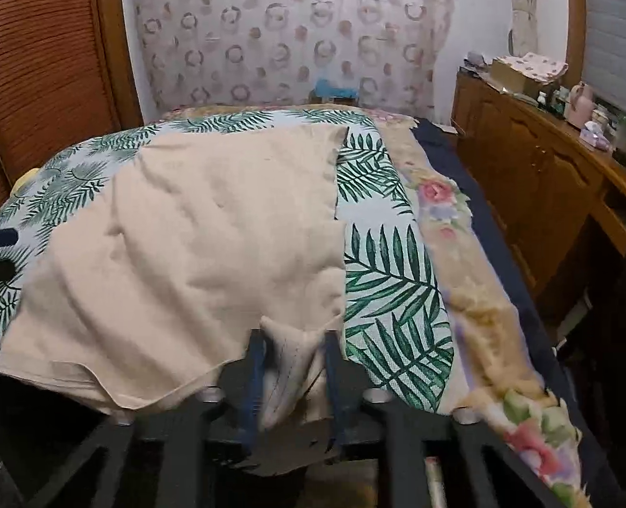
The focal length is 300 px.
The spot at (243,156) is at a depth of 281 millimeters.
Subtracting the depth of the spot at (387,373) from that of the spot at (297,24) gives 1448 millimeters.
Depth-wise, the spot at (489,299) exceeds the spot at (535,364) by 127 millimeters.
distance from the spot at (297,24) to the spot at (387,373) is roughly 2204 millimeters
Along the camera's viewing axis, the spot at (129,321) is 146 millimeters out.
The spot at (141,360) is at a depth of 134 millimeters.
